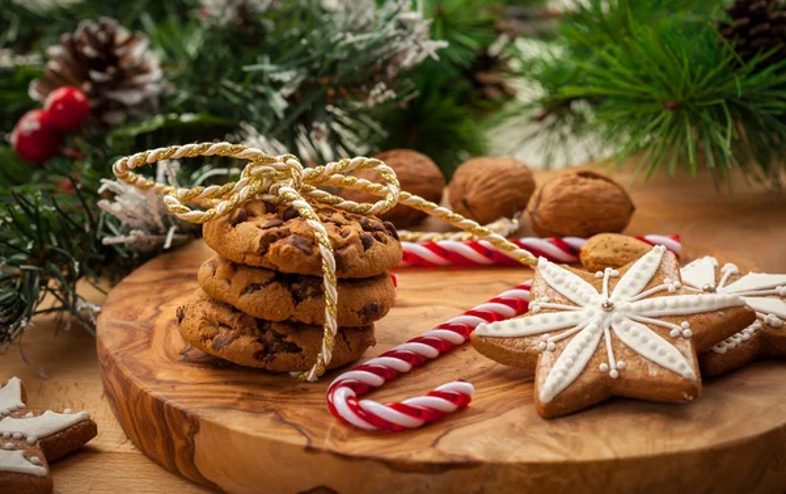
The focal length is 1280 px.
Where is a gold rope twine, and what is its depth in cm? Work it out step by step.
Pixel: (301, 198)
Edge pixels: (117, 163), (533, 261)
Size in the image = √((533 - 117)² + (261 - 163)²) = 427 px
Physical size ≈ 13.0 cm
Distance = focal length × physical size / size in the image = 1280 × 13.0 / 427 = 39.0 cm
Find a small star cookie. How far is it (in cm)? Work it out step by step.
Pixel: (613, 333)
Edge pixels: (477, 349), (755, 315)
Size in the image = √((755 - 477)² + (349 - 315)²) = 280 px
Physical size ≈ 8.0 cm
Distance = focal length × physical size / size in the image = 1280 × 8.0 / 280 = 36.6 cm
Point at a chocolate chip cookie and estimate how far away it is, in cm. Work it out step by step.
Pixel: (300, 244)
Edge pixels: (203, 231), (400, 249)
Size in the image = √((400 - 203)² + (249 - 231)²) = 198 px
Physical size ≈ 5.8 cm
Distance = focal length × physical size / size in the image = 1280 × 5.8 / 198 = 37.5 cm
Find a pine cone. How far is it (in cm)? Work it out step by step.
Pixel: (105, 71)
Edge pixels: (46, 51), (161, 88)
Size in the image = √((161 - 46)² + (88 - 51)²) = 121 px
Physical size ≈ 5.2 cm
Distance = focal length × physical size / size in the image = 1280 × 5.2 / 121 = 55.0 cm
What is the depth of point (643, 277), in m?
0.39
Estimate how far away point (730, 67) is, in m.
0.49
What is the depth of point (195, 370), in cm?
38.6
